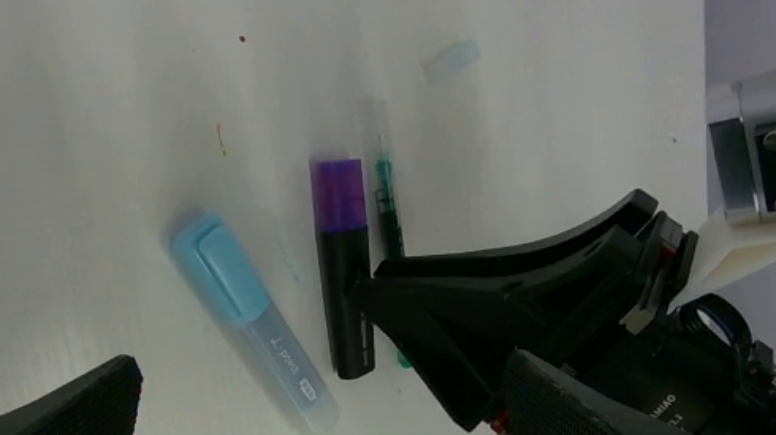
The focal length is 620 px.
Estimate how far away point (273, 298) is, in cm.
28.2
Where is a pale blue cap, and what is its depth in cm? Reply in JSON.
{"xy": [450, 59], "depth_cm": 35.5}
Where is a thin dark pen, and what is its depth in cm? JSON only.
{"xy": [387, 208], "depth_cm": 32.1}
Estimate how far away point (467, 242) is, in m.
0.38
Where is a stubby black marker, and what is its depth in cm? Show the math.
Location: (342, 306)
Endpoints: (334, 159), (354, 378)
Apparent span = sqrt((354 - 334)^2 + (378 - 159)^2) = 220 px
Physical span: about 10.5 cm
Distance from the camera = focal length * physical span / apparent span = 620 * 10.5 / 220 = 29.6 cm
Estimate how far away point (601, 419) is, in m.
0.10
